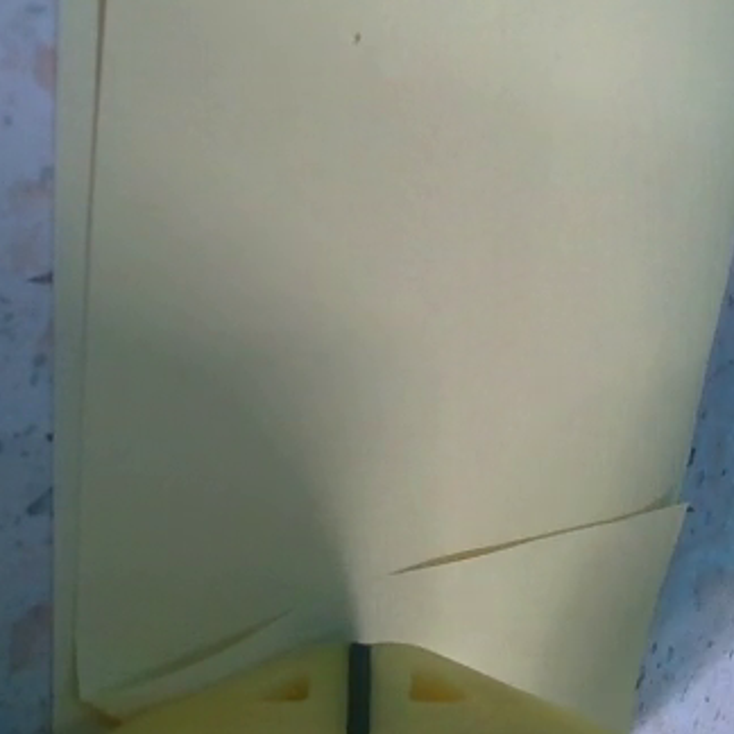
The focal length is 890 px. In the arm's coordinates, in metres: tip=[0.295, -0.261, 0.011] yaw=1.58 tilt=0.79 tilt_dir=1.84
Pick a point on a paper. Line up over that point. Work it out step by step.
Paper: at (436, 73)
Spot straight below the gripper: (342, 677)
Error right in the image ~ 0.011 m
Error up in the image ~ 0.063 m
Image right, in the arm's axes = (cos(yaw), sin(yaw)) = (cos(1.58), sin(1.58)) = (-0.009, 1.000)
Image up, in the arm's axes = (-sin(yaw), cos(yaw)) = (-1.000, -0.009)
Move = error right * image right + error up * image up = 0.011 * (-0.009, 1.000) + 0.063 * (-1.000, -0.009) = (-0.063, 0.010) m
New position = tip + move = (0.295, -0.261) + (-0.063, 0.010) = (0.232, -0.251) m
Length of the move = sqrt((-0.063)**2 + 0.010**2) = 0.064 m
Lined up already (within 0.02 m)? 0.064 >= 0.02, so no
